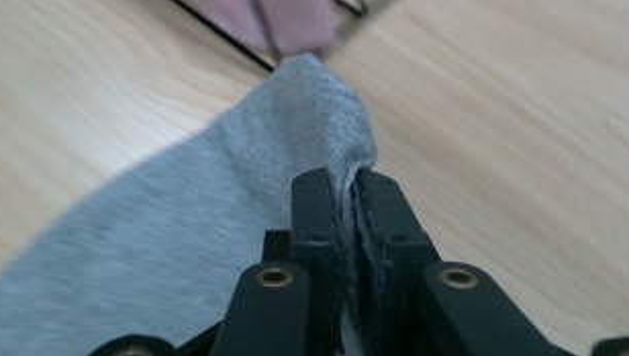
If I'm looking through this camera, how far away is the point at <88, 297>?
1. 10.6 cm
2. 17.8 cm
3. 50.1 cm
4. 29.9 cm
2. 17.8 cm
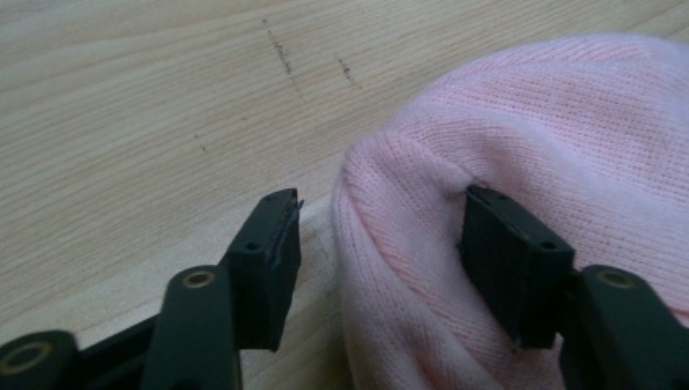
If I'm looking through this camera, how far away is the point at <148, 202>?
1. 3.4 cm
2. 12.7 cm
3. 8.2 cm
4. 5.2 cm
2. 12.7 cm
